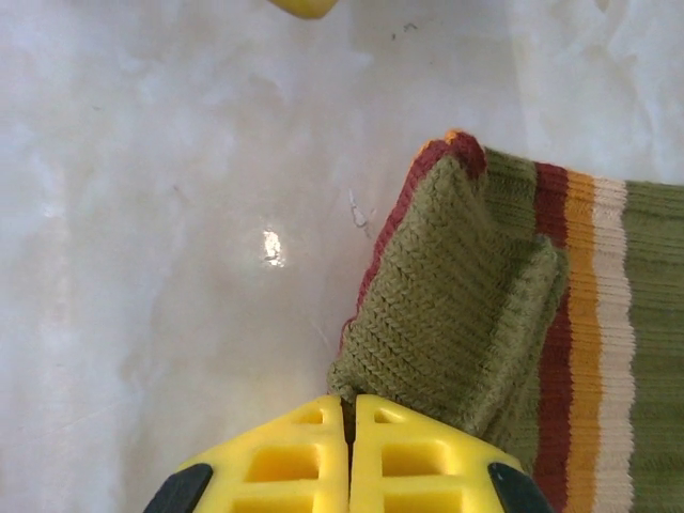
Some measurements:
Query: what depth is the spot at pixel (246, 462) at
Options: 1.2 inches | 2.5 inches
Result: 2.5 inches
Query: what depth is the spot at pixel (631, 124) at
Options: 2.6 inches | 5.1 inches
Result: 5.1 inches
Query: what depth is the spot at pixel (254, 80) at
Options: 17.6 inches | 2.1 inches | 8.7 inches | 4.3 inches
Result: 4.3 inches
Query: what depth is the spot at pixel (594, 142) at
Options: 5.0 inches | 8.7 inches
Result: 5.0 inches
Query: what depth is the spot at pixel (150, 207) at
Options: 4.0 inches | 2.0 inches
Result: 4.0 inches
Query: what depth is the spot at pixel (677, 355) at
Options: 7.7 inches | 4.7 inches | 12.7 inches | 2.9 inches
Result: 4.7 inches
